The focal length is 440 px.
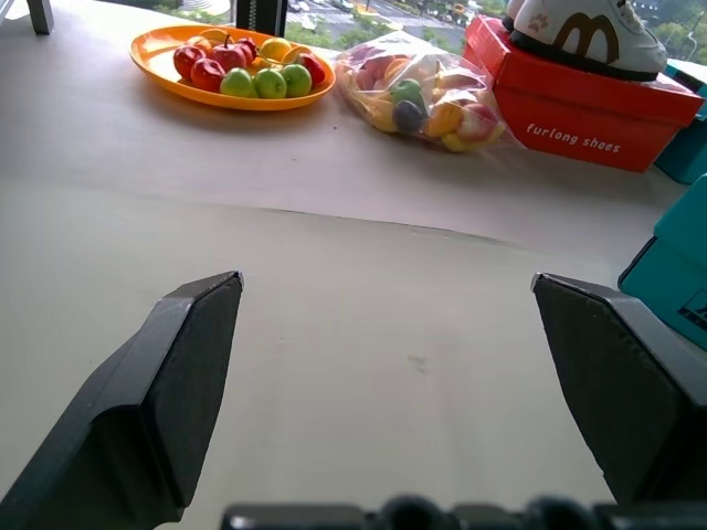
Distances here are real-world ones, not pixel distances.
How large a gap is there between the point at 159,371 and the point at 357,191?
0.934 feet

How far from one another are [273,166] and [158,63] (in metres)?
0.188

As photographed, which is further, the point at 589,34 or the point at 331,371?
the point at 589,34

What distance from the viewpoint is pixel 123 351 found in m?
0.067

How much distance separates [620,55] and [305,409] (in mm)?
447

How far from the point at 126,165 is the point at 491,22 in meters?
0.418

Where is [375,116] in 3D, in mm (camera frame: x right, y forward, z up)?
(21, 418, 144)

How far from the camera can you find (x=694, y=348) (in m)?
0.270

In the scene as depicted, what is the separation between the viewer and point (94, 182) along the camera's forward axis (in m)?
0.275

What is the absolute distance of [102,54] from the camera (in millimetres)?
429

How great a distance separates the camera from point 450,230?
323mm

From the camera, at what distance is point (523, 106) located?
443 mm

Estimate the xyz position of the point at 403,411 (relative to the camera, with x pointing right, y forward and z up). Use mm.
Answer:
(23, 197, -66)

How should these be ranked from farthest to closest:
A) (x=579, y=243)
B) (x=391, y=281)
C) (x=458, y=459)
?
(x=579, y=243), (x=391, y=281), (x=458, y=459)

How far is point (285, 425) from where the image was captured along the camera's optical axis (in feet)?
0.587

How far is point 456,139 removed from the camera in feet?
1.343

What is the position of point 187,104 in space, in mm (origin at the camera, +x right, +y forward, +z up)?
(-149, 387, 145)

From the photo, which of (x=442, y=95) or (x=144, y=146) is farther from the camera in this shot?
(x=442, y=95)

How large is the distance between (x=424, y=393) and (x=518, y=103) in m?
0.352

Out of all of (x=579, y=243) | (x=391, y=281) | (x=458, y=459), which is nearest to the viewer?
(x=458, y=459)

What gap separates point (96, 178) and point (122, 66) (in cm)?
20.4

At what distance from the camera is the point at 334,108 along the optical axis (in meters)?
0.449
